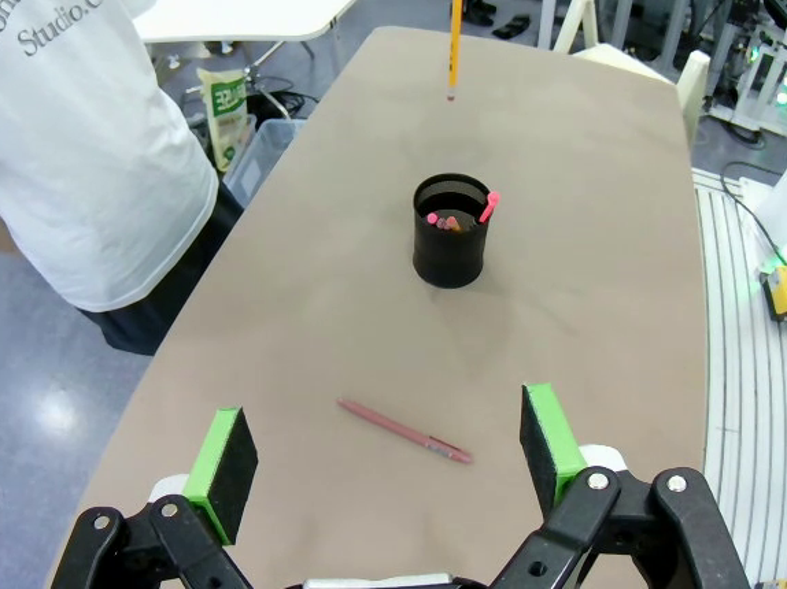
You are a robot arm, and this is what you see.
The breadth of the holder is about 2.9 inches.
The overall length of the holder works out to 4.9 inches.
